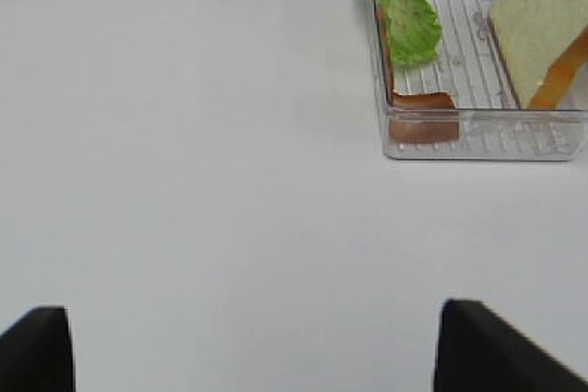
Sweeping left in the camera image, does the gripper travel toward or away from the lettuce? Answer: away from
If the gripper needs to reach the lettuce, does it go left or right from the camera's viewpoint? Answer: right
